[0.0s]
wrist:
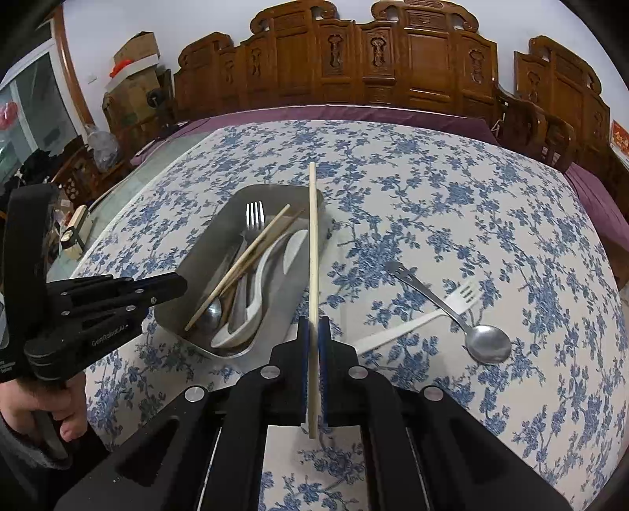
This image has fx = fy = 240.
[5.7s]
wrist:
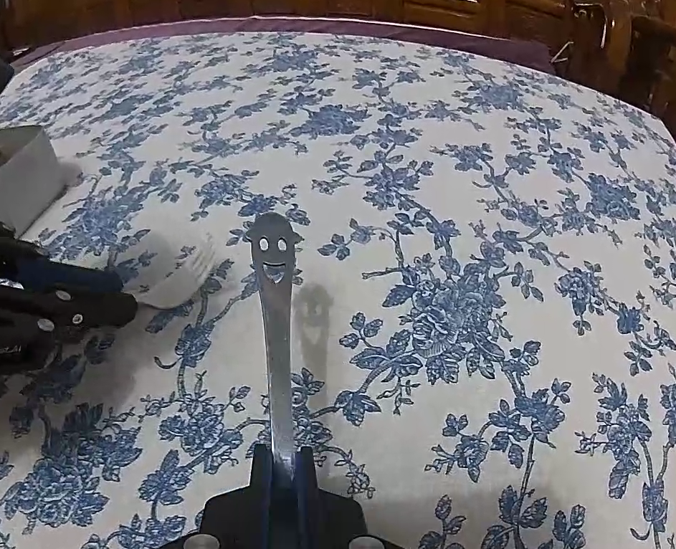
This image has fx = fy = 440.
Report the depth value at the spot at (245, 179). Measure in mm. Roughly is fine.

around 292 mm

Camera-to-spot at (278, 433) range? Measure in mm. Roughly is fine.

around 123 mm

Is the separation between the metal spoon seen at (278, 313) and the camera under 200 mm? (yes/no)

yes

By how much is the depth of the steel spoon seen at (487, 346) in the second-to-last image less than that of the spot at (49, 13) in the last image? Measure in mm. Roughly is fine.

1150 mm

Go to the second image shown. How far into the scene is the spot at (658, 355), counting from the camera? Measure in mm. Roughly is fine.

around 196 mm

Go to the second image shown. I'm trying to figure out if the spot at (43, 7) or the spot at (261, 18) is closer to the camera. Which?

the spot at (261, 18)

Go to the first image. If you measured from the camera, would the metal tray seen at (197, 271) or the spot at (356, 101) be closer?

the metal tray seen at (197, 271)

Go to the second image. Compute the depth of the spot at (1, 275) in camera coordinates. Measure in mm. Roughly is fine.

around 163 mm

